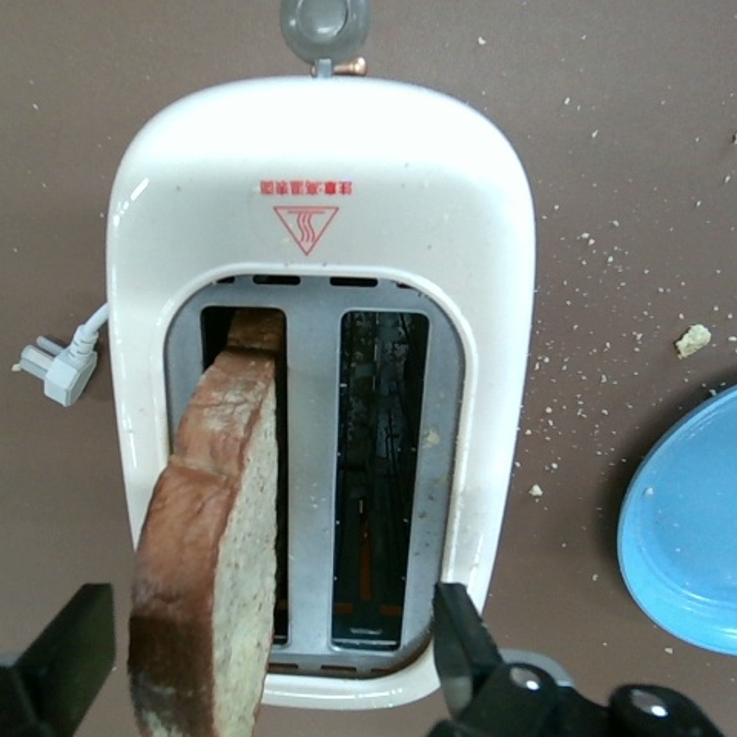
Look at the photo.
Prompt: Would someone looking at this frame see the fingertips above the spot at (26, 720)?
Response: Yes

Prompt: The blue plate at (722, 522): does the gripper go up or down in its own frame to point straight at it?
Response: Down

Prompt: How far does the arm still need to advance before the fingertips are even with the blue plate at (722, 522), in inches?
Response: Approx. 7.6 in

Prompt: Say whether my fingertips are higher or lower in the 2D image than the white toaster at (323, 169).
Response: Lower

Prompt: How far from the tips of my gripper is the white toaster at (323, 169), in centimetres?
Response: Approx. 11.7 cm

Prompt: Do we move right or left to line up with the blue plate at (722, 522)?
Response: Right

